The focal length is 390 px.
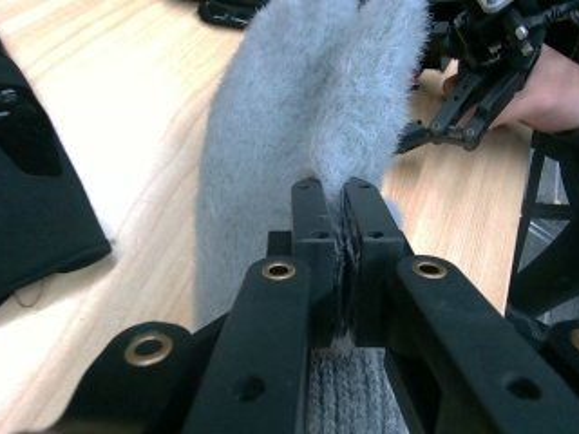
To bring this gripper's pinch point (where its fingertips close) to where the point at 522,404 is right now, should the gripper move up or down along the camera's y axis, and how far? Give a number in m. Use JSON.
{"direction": "down", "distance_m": 0.020}

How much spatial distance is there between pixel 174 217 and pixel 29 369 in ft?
0.32

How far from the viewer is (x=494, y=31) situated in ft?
0.80

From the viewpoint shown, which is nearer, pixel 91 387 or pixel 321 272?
pixel 91 387

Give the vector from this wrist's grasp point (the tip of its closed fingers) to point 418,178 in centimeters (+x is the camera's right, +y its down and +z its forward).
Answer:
(8.7, -3.2, 19.1)

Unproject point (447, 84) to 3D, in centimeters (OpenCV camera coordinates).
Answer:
(11.8, -9.9, 28.8)

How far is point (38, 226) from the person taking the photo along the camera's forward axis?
0.18 metres

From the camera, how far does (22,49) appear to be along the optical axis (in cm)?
24.6

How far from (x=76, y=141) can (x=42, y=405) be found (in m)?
0.14

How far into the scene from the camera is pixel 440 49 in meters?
0.28

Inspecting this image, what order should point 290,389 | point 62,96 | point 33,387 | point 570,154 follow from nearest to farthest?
point 290,389 < point 33,387 < point 62,96 < point 570,154

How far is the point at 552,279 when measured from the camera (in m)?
0.44

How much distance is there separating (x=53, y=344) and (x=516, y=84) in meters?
0.30

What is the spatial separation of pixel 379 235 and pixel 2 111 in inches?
8.55

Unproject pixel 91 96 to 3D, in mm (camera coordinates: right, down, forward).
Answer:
(-122, -74, 245)

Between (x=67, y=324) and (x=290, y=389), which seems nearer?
(x=290, y=389)

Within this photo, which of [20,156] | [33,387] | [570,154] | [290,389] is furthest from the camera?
[570,154]

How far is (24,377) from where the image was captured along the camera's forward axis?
17.2 cm

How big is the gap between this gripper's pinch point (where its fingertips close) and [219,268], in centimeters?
7.4

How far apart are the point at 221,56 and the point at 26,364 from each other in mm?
230

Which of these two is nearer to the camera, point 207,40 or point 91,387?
point 91,387

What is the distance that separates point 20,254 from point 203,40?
0.657 feet

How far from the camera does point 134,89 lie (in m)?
0.26

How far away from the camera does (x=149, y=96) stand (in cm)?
25.9

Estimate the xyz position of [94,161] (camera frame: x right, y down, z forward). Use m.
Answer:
(-0.110, -0.031, 0.226)

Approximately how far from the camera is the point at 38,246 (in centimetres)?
18.2

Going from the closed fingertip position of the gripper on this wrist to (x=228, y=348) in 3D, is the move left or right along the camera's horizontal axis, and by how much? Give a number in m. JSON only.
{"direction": "left", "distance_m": 0.023}
